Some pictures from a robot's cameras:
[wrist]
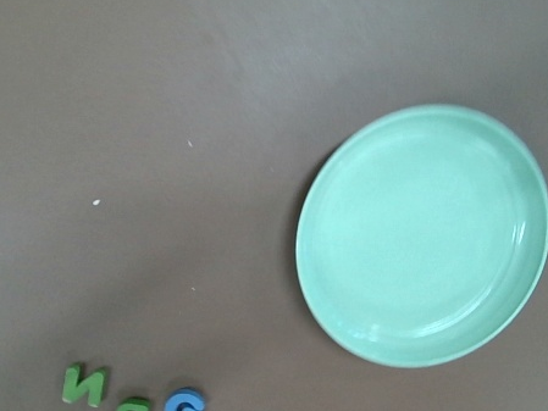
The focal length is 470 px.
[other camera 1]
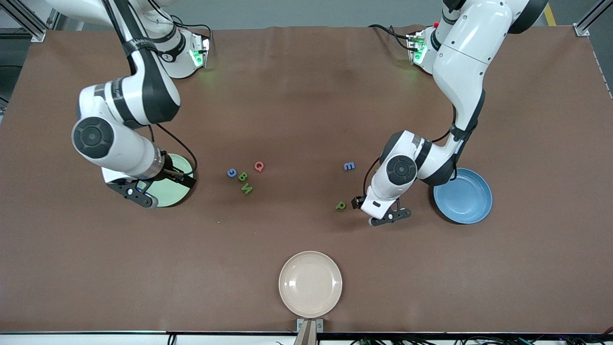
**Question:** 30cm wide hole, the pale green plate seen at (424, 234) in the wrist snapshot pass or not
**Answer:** Yes.

